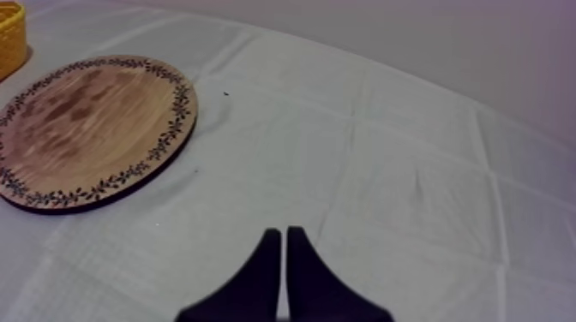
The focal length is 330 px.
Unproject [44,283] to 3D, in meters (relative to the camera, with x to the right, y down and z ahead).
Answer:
(-0.209, 0.101, 0.203)

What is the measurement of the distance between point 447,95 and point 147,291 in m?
0.563

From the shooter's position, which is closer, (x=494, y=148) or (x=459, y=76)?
(x=494, y=148)

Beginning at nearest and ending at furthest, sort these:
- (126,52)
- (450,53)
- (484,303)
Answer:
(484,303)
(126,52)
(450,53)

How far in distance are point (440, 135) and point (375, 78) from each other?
0.149 meters

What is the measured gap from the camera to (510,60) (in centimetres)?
52.4

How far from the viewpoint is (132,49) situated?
46.0 centimetres

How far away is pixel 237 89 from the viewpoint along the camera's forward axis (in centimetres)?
43.5

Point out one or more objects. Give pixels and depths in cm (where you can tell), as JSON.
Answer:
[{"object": "board", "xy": [85, 128], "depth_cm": 32.4}, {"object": "basket", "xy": [10, 35]}]

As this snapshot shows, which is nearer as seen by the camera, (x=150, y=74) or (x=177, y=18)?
(x=150, y=74)

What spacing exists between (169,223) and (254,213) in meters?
0.079

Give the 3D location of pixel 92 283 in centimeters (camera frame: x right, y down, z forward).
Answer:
(-16.6, 9.8, 21.9)

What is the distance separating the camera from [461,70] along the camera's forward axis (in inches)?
22.07

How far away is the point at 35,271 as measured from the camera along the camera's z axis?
0.206 meters

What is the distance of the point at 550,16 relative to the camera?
453mm

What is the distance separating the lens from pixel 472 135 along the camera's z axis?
19.34 inches

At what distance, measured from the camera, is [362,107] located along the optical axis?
0.469m

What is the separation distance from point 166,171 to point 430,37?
0.493 m
